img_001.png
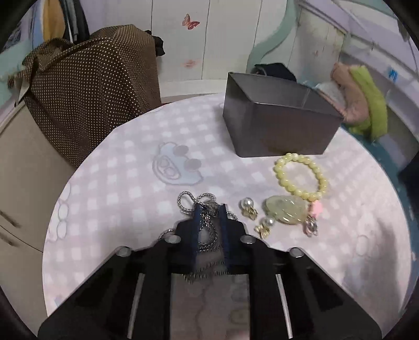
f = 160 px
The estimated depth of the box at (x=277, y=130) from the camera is 6 inches.
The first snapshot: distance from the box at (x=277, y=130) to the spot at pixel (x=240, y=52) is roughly 50 inches
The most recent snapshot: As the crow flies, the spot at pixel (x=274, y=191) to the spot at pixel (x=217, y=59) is 50 inches.
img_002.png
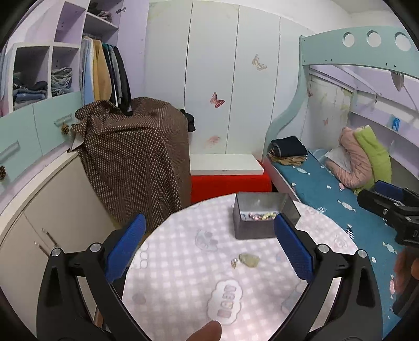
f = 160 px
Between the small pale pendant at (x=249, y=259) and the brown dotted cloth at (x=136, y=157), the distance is 23 inches.
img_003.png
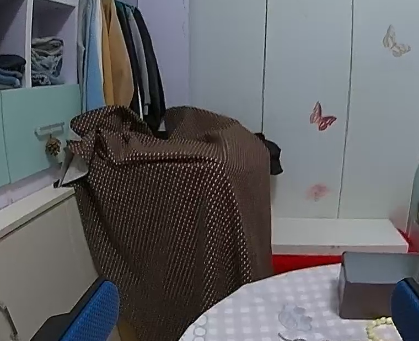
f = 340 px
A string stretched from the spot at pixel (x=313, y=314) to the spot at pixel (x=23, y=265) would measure 26 inches.
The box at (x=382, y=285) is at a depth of 16 inches.
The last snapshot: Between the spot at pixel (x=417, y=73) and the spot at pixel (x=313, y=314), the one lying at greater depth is the spot at pixel (x=417, y=73).
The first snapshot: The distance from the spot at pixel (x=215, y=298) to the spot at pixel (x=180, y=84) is 49 inches.
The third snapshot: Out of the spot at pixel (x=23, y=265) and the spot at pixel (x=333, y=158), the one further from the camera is the spot at pixel (x=333, y=158).
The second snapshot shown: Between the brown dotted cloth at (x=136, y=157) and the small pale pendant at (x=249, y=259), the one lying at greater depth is the brown dotted cloth.
